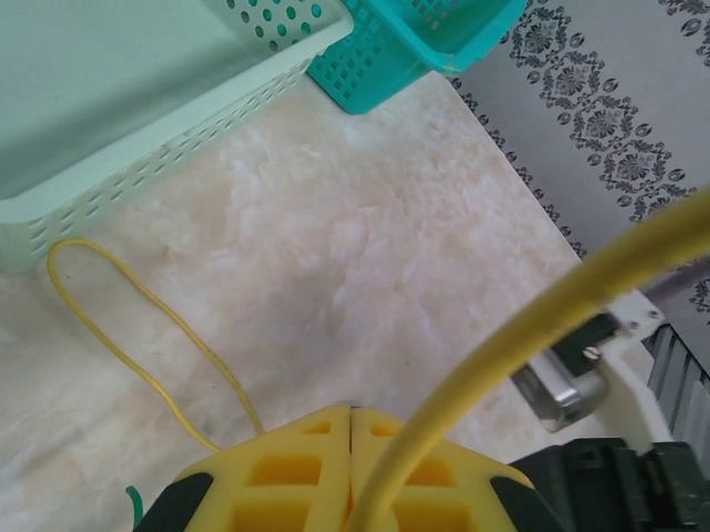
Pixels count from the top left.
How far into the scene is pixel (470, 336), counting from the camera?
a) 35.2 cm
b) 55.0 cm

a

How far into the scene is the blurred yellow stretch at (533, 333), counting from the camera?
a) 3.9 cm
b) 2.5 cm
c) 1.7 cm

a

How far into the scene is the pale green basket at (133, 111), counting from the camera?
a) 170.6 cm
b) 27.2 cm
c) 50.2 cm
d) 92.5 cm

b

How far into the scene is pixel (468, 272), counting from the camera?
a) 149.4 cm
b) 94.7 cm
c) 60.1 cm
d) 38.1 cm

d

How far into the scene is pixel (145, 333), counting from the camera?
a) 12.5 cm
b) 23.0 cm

b

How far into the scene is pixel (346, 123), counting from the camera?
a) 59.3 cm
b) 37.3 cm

b

